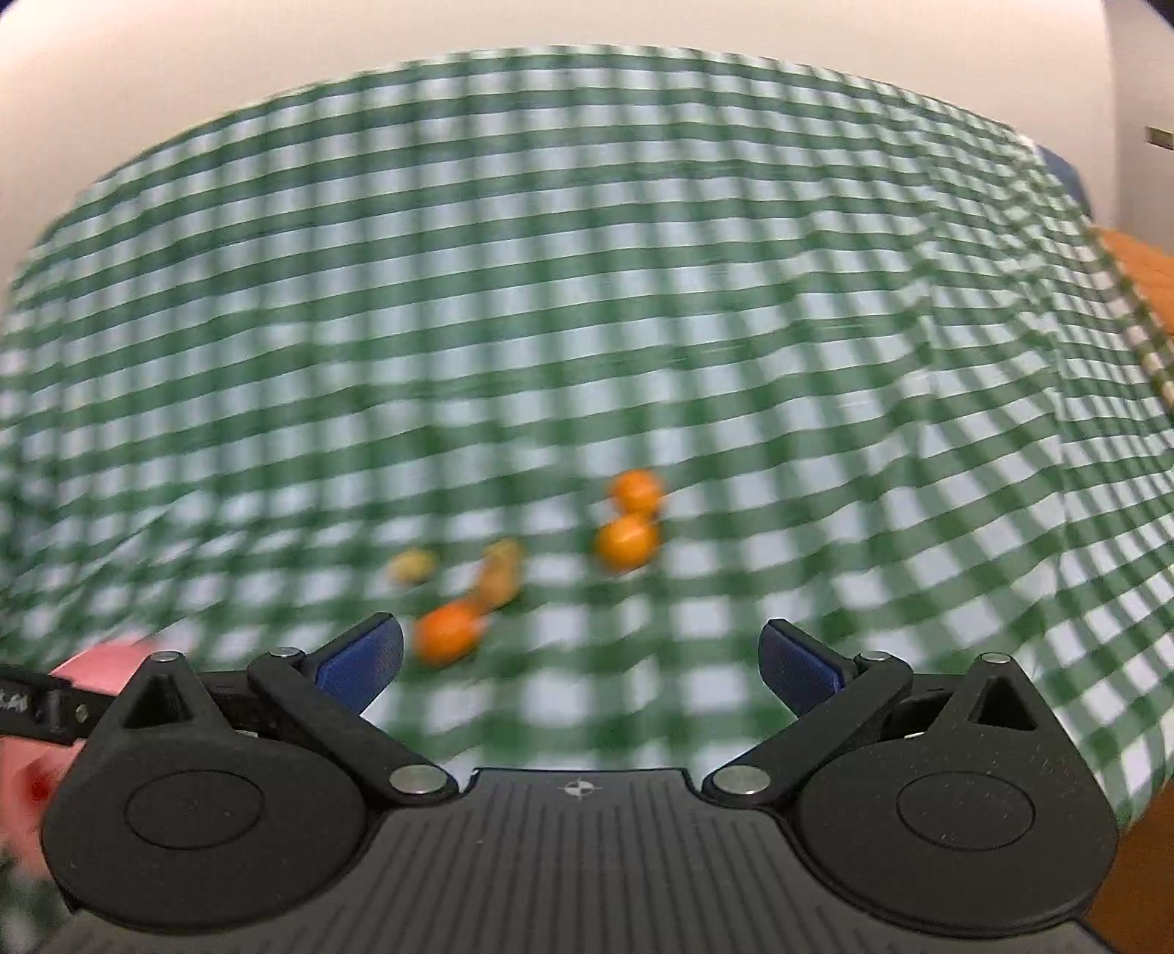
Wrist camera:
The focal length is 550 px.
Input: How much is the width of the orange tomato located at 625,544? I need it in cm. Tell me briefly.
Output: About 4.5 centimetres, judging by the image.
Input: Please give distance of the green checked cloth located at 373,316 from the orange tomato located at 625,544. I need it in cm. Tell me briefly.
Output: My estimate is 35.1 centimetres.
